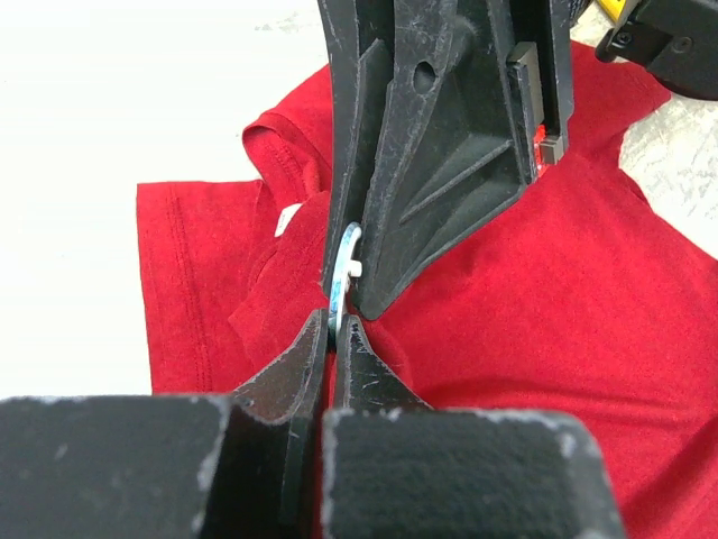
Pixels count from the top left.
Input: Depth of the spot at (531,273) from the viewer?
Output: ~32.3 cm
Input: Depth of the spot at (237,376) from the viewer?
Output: ~27.0 cm
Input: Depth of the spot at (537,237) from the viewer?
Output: ~33.1 cm
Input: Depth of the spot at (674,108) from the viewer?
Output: ~40.0 cm
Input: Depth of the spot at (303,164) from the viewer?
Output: ~31.7 cm
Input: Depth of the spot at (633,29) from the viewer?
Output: ~17.2 cm
